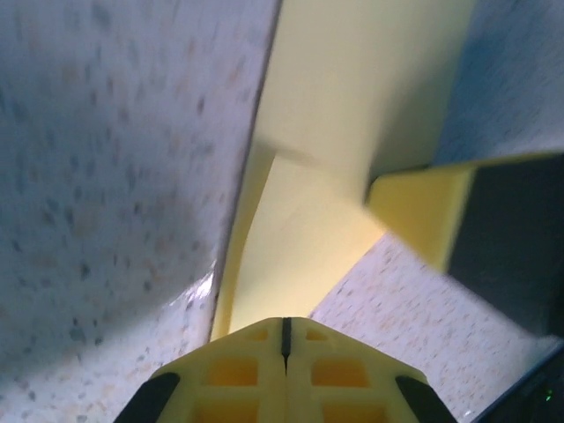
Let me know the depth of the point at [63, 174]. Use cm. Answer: 8.0 centimeters
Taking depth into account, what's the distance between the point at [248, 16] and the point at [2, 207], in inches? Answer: 3.1 inches
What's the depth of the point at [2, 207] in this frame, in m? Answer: 0.075 meters
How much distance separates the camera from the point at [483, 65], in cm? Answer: 16.4 centimeters
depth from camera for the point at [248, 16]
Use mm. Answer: 95 millimeters
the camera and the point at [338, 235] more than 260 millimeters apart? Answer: no
